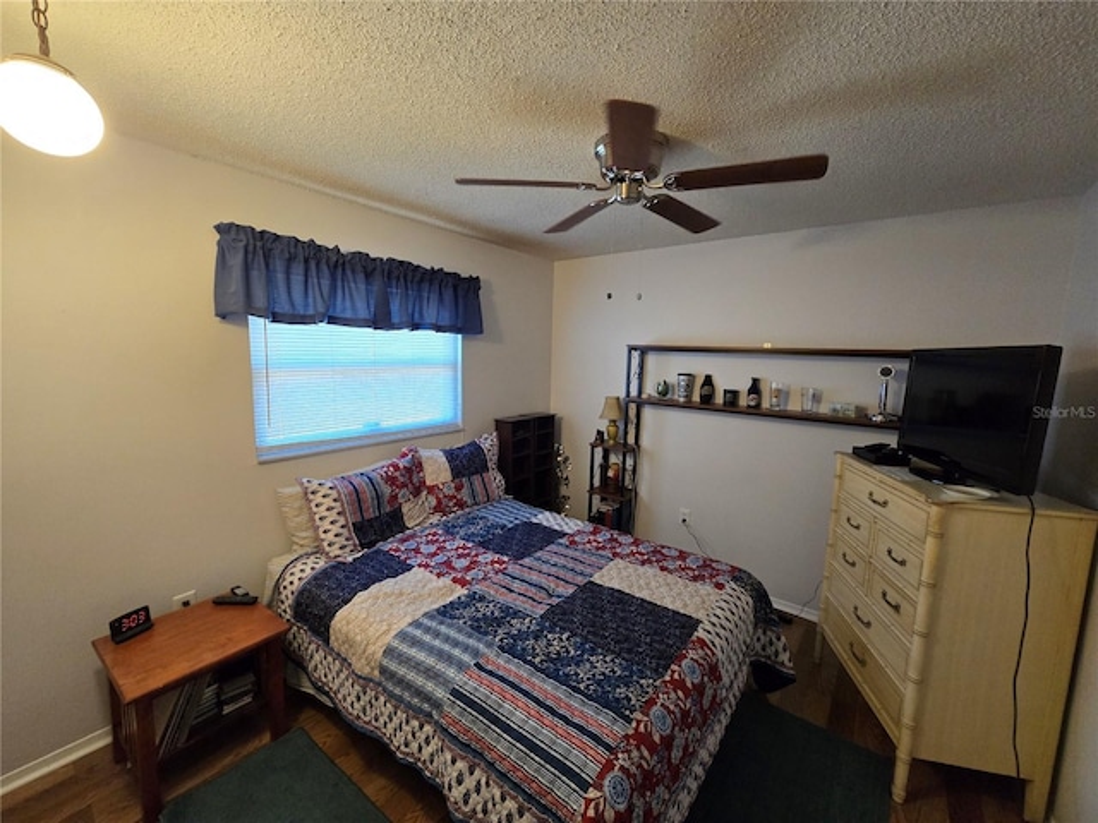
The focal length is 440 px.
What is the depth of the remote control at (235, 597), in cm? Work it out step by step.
Edge pixels: (212, 598), (258, 598)
Real span across the view ≈ 21.6 cm
Span in pixels = 258 - 212 = 46 px
Distance from the camera = focal length · real span / span in pixels = 440 · 21.6 / 46 = 206.6 cm
